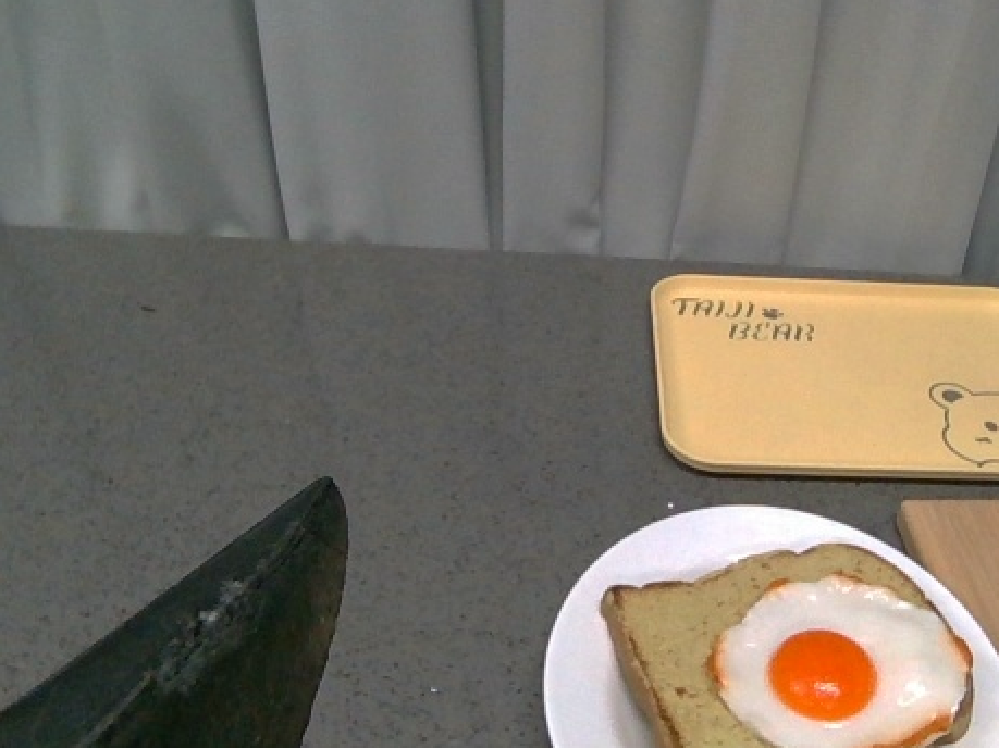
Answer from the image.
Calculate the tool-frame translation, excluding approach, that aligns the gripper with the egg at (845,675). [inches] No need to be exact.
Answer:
3 inches to the right and 8 inches down
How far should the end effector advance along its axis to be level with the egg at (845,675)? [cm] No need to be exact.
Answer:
15 centimetres
